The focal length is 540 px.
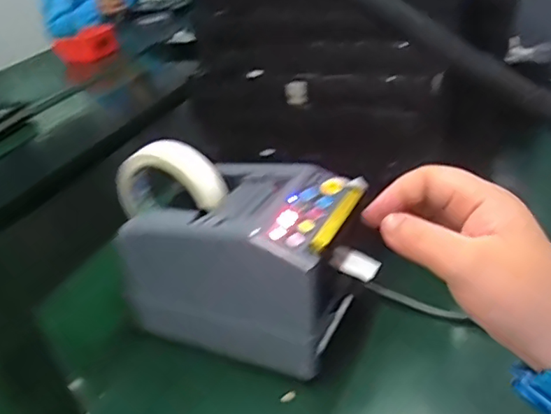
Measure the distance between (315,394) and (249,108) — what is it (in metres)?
0.275

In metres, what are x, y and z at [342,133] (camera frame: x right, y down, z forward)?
(0.062, -0.069, 0.502)

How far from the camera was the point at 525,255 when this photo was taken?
0.255 meters

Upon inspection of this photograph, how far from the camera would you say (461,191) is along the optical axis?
274 millimetres

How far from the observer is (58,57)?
147.7 centimetres

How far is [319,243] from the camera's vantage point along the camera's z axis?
365 mm

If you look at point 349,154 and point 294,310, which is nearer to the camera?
point 294,310

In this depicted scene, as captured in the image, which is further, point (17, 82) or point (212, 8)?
point (17, 82)

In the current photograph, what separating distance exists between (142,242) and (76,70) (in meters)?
1.251

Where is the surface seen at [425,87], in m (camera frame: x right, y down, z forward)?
(0.130, -0.103, 0.465)

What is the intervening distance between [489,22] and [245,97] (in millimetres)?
274

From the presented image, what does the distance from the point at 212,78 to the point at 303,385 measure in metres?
0.299

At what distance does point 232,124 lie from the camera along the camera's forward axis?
1.805ft

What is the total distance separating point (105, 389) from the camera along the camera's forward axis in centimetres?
44.4

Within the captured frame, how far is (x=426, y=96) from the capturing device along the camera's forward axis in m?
0.466

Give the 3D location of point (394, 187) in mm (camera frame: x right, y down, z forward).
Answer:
(66, -11, 299)

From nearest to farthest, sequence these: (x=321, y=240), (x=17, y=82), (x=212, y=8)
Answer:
1. (x=321, y=240)
2. (x=212, y=8)
3. (x=17, y=82)

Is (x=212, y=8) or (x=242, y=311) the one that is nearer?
(x=242, y=311)

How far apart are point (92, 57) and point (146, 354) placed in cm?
125.6

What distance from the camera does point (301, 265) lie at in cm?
36.0

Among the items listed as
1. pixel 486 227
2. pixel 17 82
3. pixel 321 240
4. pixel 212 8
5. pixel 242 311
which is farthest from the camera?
pixel 17 82

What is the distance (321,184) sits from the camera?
419 millimetres
